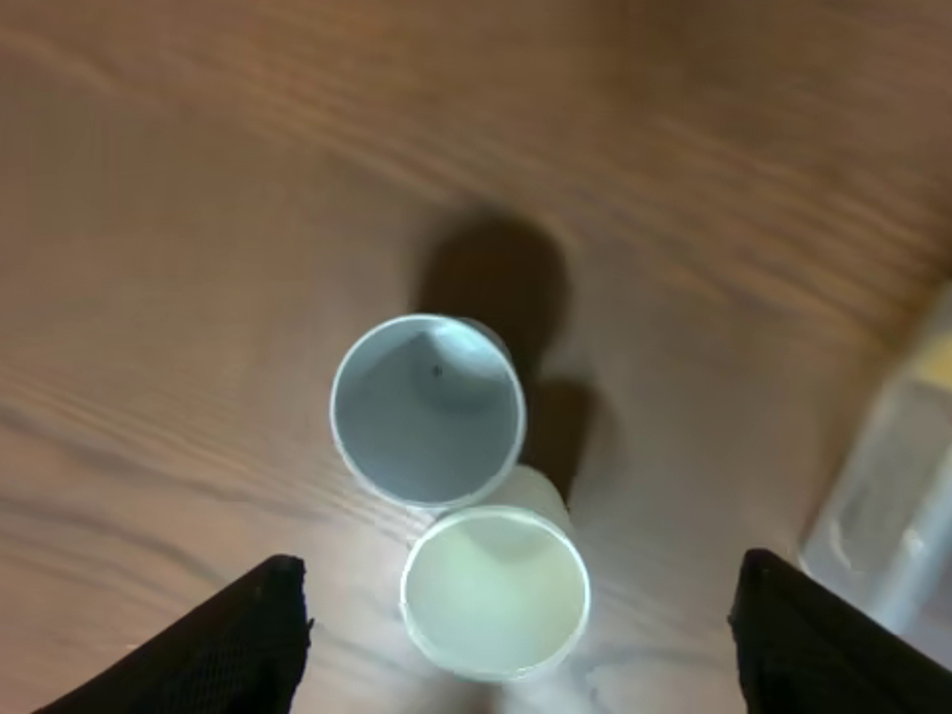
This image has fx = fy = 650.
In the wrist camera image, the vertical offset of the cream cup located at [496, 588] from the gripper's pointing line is 16 centimetres down.
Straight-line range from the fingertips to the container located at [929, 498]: 20 centimetres.
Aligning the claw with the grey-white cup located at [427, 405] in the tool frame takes 4 centimetres left and 10 centimetres down.
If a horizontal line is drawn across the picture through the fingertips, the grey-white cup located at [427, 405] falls above it.
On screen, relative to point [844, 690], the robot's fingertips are higher.
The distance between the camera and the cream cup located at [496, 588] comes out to 31 centimetres.
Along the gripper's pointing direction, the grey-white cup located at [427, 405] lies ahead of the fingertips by 22 centimetres.
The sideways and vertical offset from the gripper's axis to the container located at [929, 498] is 15 centimetres right and 7 centimetres down.
